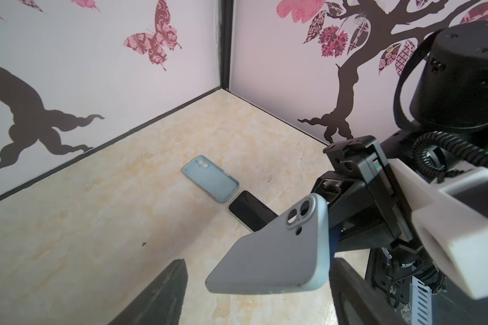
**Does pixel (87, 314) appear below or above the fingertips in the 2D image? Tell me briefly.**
Pixel (87, 314) appears below the fingertips in the 2D image.

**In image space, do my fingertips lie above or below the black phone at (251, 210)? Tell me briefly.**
In the picture, the fingertips are below the black phone at (251, 210).

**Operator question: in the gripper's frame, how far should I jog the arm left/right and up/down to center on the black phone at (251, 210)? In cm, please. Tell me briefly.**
Shift 1.1cm left and 21.8cm down.

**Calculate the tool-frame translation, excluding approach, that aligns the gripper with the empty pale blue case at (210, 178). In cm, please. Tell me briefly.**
Go 12.1cm left and 17.9cm down.

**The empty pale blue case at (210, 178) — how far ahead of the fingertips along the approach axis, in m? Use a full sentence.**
For the fingertips to be even with the empty pale blue case at (210, 178), the arm must advance 0.377m.

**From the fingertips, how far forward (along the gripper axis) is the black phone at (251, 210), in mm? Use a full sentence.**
The approach-axis offset between the TCP and the black phone at (251, 210) is 303mm.

